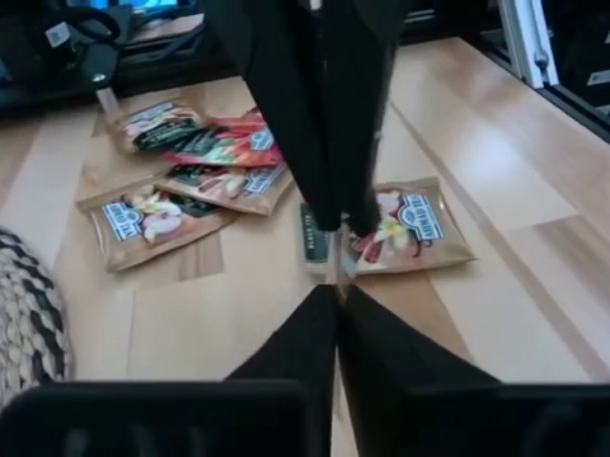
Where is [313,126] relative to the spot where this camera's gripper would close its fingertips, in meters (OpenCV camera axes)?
(-0.007, -0.041, -0.027)

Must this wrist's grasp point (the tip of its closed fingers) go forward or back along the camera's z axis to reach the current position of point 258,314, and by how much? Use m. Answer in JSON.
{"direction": "forward", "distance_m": 0.069}

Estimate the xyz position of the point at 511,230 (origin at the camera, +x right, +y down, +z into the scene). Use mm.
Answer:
(101, 1, 201)

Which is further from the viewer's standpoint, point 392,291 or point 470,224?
point 470,224

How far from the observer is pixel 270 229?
8.54 inches

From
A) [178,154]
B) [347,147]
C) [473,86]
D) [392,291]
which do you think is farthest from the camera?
[473,86]

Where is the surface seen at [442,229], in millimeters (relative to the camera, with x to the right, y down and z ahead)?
(66, 0, 198)

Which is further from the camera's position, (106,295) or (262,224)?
(262,224)

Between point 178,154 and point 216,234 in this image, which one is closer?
point 216,234

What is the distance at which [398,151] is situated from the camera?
0.256 metres

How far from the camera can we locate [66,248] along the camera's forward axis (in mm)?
218

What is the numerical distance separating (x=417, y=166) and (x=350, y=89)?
0.176 m

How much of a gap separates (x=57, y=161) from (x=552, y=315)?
30.5 cm

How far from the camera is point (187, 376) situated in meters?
0.160

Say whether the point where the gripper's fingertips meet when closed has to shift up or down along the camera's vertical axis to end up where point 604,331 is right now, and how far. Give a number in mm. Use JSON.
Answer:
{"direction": "down", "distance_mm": 20}

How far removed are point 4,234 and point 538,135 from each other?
318 mm

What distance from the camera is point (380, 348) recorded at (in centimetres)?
6.9

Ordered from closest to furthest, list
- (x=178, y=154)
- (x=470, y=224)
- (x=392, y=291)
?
1. (x=392, y=291)
2. (x=470, y=224)
3. (x=178, y=154)

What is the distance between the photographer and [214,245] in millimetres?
212

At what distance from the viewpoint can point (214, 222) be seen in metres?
0.223

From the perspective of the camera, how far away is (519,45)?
0.310 meters

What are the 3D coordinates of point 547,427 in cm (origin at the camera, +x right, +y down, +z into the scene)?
(2.1, 1.7, 3.6)

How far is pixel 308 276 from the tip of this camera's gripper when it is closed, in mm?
83

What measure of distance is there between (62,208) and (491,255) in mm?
238

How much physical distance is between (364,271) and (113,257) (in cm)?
12.3

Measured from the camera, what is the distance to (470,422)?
1.54 inches

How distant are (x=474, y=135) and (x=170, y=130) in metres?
0.203
